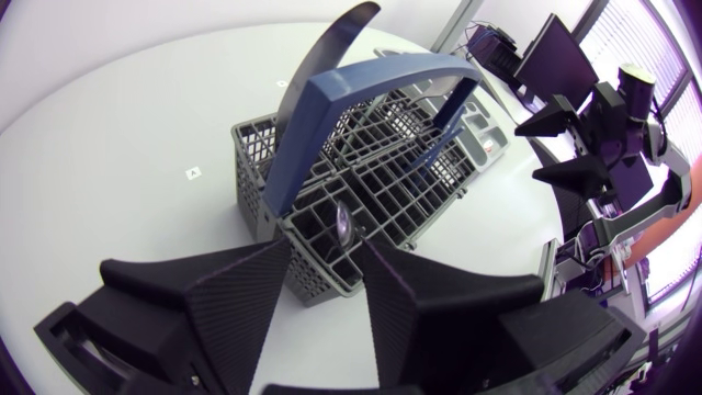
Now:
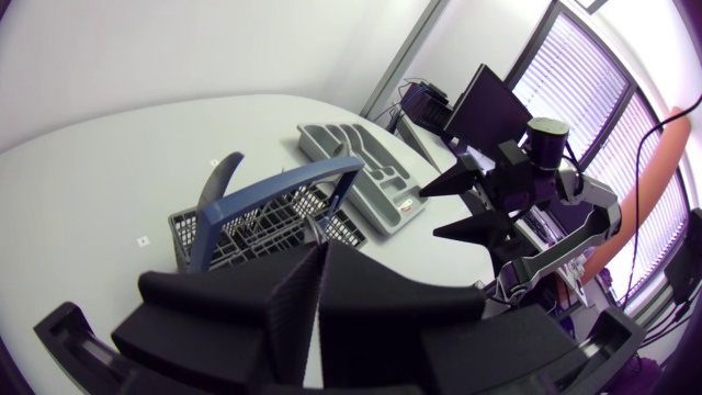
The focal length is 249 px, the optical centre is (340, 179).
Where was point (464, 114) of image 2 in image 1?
[534, 63]
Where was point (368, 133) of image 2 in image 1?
hidden
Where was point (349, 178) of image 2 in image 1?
[465, 90]
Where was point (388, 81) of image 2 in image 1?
[459, 20]
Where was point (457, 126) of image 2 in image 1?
[527, 74]
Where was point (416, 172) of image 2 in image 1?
[494, 113]
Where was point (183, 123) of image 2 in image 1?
[242, 47]
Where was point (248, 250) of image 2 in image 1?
[347, 172]
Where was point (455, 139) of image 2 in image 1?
[523, 88]
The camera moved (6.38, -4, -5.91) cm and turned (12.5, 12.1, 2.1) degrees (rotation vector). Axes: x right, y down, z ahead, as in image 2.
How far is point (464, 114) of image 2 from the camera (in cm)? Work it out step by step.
In image 1: (534, 63)
Lens distortion: too large to triangulate
Depth ~ 122.5 cm
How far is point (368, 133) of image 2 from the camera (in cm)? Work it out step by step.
In image 1: hidden, so can't triangulate
Depth ~ 81.8 cm
